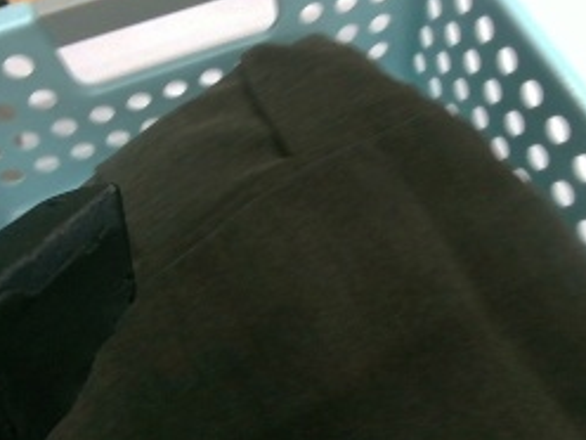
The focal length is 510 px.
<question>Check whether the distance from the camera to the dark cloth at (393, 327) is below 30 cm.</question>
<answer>yes</answer>
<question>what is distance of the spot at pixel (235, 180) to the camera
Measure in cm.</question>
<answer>15.3 cm</answer>
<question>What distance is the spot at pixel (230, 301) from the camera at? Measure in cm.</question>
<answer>13.8 cm</answer>
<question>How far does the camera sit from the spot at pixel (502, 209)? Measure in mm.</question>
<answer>144 mm</answer>
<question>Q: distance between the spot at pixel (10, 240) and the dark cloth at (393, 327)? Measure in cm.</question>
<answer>9.2 cm</answer>
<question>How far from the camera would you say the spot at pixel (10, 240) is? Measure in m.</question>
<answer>0.071 m</answer>
